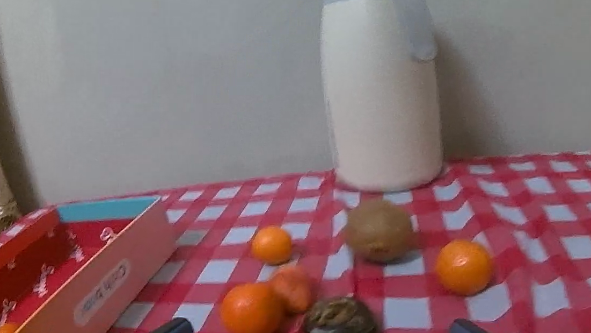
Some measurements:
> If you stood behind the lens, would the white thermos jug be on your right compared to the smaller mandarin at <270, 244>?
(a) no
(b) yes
(b)
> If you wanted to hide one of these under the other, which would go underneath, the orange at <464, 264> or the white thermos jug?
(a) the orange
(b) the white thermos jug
(a)
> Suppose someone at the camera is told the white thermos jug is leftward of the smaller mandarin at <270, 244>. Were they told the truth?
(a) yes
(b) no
(b)
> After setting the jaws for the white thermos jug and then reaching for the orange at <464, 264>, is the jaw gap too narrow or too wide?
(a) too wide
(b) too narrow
(a)
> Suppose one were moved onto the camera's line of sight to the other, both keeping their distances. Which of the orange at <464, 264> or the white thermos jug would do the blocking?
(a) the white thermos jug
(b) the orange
(b)
